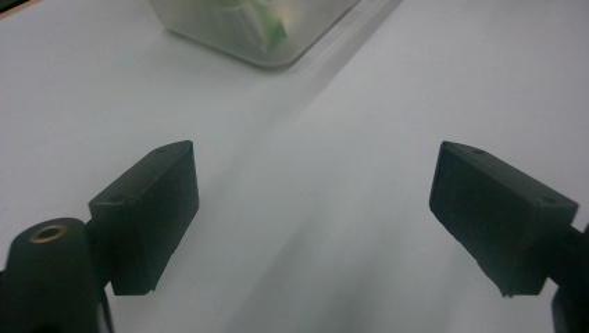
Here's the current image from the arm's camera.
<question>Please determine whether pixel (138, 231) is closer to the camera than pixel (400, 279). Answer yes or no.</question>
<answer>Yes.</answer>
<question>Give me the range from the camera to pixel (379, 31). Measure in mm. Number only.</question>
<answer>236</answer>
<question>Can you tell how far pixel (163, 163) is from the camera? Measure in mm. Number only.</question>
<answer>84</answer>
<question>is the camera less than 400 mm away from pixel (36, 120)
Answer yes or no.</question>
<answer>Yes.</answer>
<question>Give me the range from the camera to pixel (384, 85). Measure in mm. Number only.</question>
<answer>199</answer>
<question>what depth is pixel (534, 215) at
Measure in mm. Number only.</question>
<answer>65</answer>
<question>Could you tell me how far apart pixel (379, 31) and pixel (36, 120) really are? Measure in mm. Number only.</question>
<answer>252</answer>
